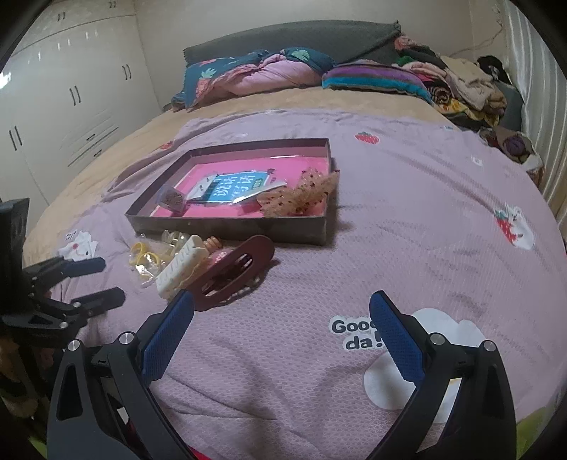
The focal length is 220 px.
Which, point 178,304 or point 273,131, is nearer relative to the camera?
point 178,304

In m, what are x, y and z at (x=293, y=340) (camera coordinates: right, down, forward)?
(0.010, 0.091, 0.166)

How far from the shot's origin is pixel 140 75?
1763 millimetres

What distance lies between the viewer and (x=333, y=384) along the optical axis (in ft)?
0.44

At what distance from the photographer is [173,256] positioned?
0.777 feet

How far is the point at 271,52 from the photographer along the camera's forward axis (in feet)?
3.76

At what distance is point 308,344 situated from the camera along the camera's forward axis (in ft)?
0.53

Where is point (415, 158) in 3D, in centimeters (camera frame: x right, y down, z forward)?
(25.6, -14.2, 34.2)

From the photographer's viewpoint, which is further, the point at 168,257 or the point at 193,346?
the point at 168,257

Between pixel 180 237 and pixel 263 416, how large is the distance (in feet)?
0.72

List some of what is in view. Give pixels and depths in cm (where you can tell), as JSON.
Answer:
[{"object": "white clip", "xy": [181, 265], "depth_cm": 20.0}, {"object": "spotted peach scrunchie", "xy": [301, 195], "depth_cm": 23.7}, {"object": "maroon clip", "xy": [234, 272], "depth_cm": 21.2}, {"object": "clear bag", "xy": [145, 258]}, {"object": "shallow brown tray", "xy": [227, 223], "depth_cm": 23.9}]

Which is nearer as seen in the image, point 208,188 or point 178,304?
point 178,304

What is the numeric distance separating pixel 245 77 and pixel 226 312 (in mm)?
1357

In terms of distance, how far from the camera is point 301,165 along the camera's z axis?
371 millimetres

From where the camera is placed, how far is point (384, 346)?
0.15m

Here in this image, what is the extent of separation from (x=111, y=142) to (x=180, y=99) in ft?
4.01

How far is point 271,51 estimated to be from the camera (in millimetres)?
1150

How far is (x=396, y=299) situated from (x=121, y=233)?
40.9 centimetres
